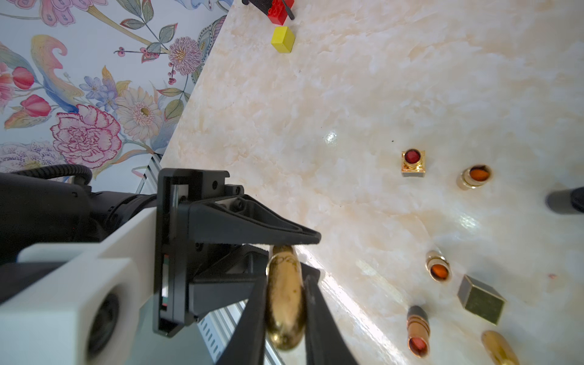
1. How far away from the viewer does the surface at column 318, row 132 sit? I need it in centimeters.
Around 33.0 centimeters
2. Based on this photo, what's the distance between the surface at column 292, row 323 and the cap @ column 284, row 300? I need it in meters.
Around 0.008 meters
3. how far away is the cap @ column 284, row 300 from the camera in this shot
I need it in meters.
Around 0.077 meters
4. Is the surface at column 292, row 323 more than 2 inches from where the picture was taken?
Yep
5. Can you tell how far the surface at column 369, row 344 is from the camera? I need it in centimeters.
Around 25.0 centimeters
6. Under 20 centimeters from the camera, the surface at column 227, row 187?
Yep
